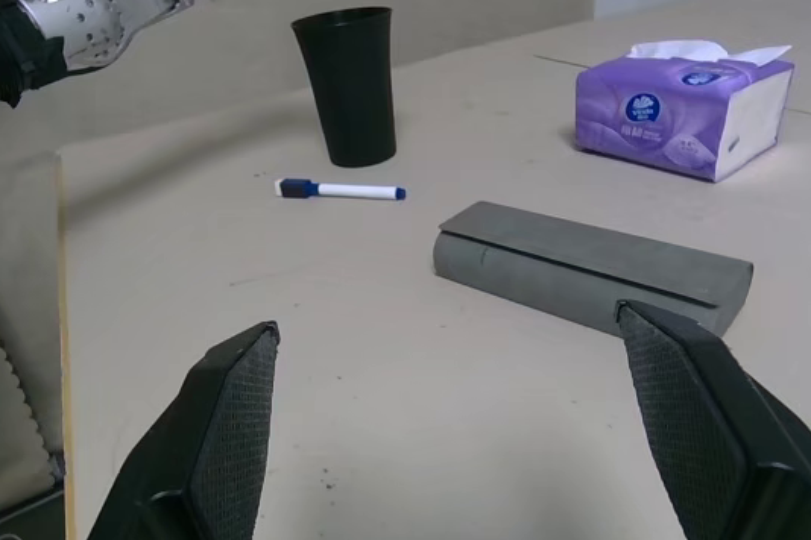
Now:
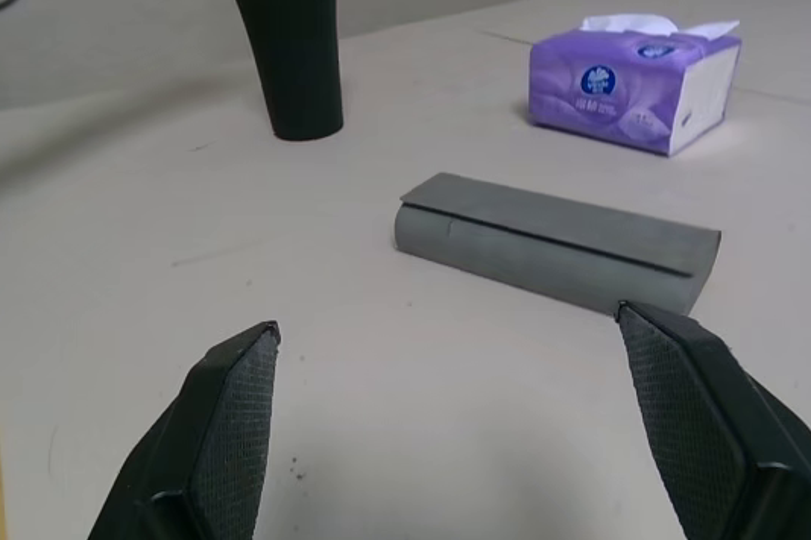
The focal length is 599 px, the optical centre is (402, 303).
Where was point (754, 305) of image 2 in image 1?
[787, 336]
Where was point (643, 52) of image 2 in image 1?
[687, 79]
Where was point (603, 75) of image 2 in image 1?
[648, 102]
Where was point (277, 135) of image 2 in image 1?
[333, 162]
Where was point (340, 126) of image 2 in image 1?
[393, 153]
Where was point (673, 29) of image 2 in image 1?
[722, 55]
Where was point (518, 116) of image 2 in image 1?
[565, 142]
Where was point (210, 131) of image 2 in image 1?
[271, 158]
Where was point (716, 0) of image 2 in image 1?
[783, 17]
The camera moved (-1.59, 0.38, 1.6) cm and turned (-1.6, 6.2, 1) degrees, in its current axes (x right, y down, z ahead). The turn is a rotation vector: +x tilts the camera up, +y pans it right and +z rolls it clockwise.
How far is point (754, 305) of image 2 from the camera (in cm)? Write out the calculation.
Match in image 1: (787, 336)
Lens distortion: small
Corrected for the turn = (787, 336) rotated by (1.6, -6.2, -1) degrees = (701, 312)
Shift in x = 701 - 754 = -53 px
Pixels from centre = 701 - 402 = 299 px
Depth = (focal length * move right - pixels from centre * move ahead) / shift = (599 * (-1.59) - 299 * 1.6) / (-53) = (-952.41 - 478.4) / (-53) = -1430.81 / (-53) = 27.0 cm
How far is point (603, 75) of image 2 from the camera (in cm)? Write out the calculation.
Match in image 1: (648, 102)
Lens distortion: small
Corrected for the turn = (648, 102) rotated by (1.6, -6.2, -1) degrees = (574, 87)
Shift in x = 574 - 603 = -29 px
Pixels from centre = 574 - 402 = 172 px
Depth = (focal length * move right - pixels from centre * move ahead) / shift = (599 * (-1.59) - 172 * 1.6) / (-29) = (-952.41 - 275.2) / (-29) = -1227.61 / (-29) = 42.3 cm
